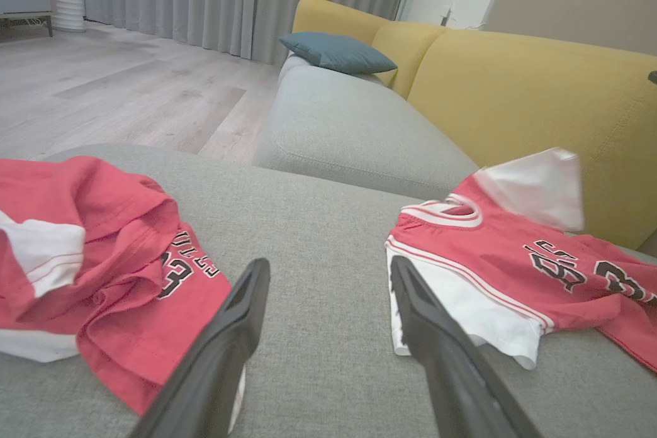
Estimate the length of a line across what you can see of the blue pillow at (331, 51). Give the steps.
True size ≈ 64.6 cm
Endpoints: (279, 38), (396, 67)
Size in pixels = √((396 - 279)² + (67 - 38)²) = 121 px
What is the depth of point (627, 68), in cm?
54.2
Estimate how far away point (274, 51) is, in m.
3.21
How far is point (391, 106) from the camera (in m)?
1.03
